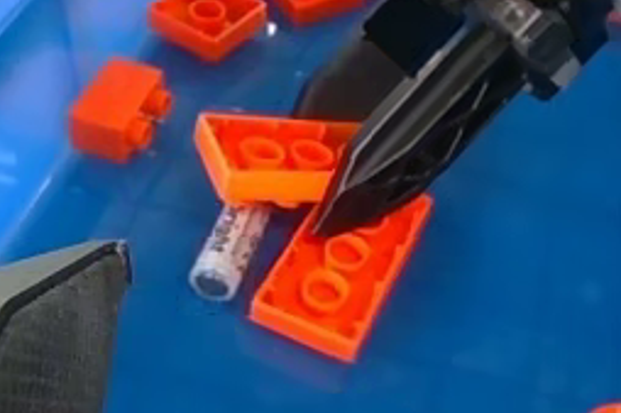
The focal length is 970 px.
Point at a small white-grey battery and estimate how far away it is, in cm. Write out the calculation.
Position in the image: (228, 248)
Edges: (206, 296), (249, 209)
Apparent size = √((249 − 206)² + (296 − 209)²) = 97 px
Actual size ≈ 2.6 cm
Distance from the camera = focal length × actual size ÷ apparent size = 970 × 2.6 ÷ 97 = 26.0 cm
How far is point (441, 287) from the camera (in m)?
0.275
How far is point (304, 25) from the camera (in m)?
0.345
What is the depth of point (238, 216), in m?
0.265
